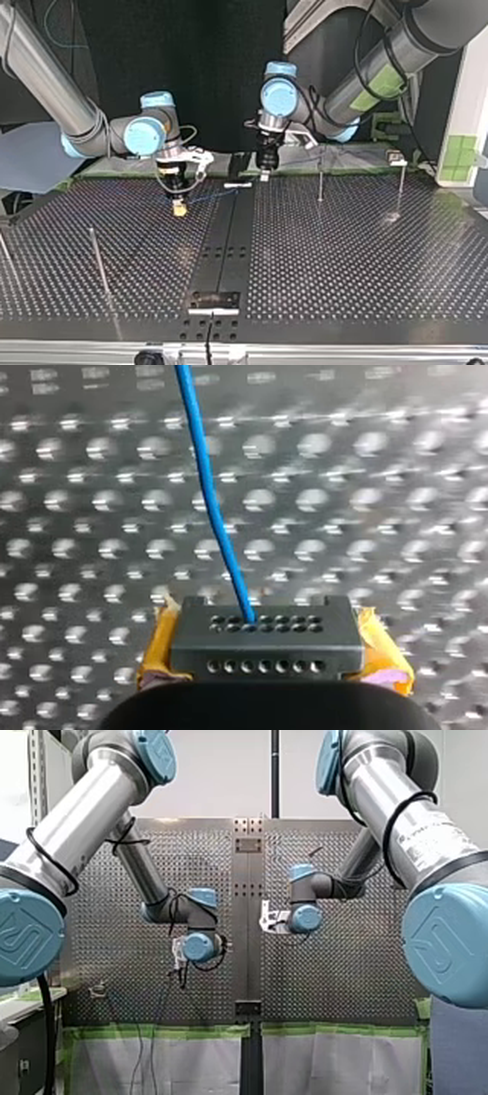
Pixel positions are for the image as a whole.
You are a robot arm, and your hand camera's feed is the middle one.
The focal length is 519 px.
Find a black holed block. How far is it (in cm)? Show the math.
Location: (265, 633)
Edges: (172, 638), (360, 638)
Span in the image = 360 - 172 = 188 px
Real span: about 4.1 cm
Depth = focal length * real span / span in the image = 519 * 4.1 / 188 = 11.3 cm
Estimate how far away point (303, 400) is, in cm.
18.2
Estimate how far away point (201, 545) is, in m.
0.21
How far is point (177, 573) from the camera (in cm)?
21.2
